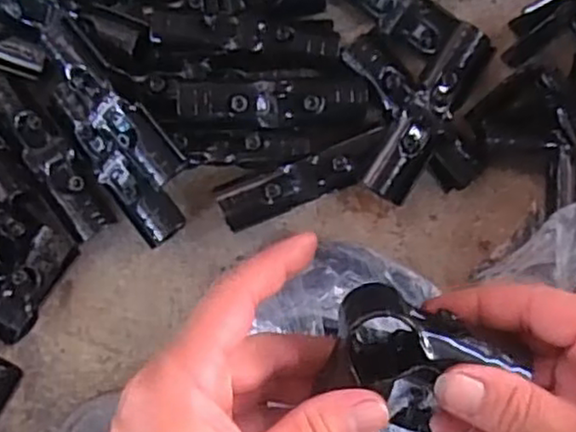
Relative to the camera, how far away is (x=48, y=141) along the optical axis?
49.5 centimetres

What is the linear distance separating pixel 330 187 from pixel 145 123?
0.447ft

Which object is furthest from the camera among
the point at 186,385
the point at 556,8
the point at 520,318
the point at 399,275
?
the point at 556,8

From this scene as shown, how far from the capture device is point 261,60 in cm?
48.6

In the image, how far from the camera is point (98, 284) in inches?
19.89

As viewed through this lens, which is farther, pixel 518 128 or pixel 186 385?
pixel 518 128

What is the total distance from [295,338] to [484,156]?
251 mm

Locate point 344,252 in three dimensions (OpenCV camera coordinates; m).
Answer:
(0.038, 0.025, 0.458)

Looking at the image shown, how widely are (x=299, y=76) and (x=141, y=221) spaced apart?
0.154 metres

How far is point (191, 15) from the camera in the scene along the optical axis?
481 millimetres

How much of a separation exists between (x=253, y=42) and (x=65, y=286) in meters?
0.226

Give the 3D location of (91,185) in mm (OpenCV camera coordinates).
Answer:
(-143, -22, 495)

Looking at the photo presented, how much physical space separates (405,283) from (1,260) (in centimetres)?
27.5

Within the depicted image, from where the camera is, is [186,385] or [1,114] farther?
[1,114]

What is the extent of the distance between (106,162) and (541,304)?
0.326 meters

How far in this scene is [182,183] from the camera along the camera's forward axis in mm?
509

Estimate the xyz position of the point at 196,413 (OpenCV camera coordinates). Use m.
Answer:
(-0.033, 0.071, 0.245)

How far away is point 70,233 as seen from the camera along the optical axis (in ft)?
1.597

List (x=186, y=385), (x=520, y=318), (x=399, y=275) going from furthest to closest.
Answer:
(x=399, y=275), (x=520, y=318), (x=186, y=385)

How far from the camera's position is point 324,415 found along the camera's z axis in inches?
10.48

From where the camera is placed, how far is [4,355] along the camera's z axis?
0.500m

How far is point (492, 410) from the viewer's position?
0.263 meters
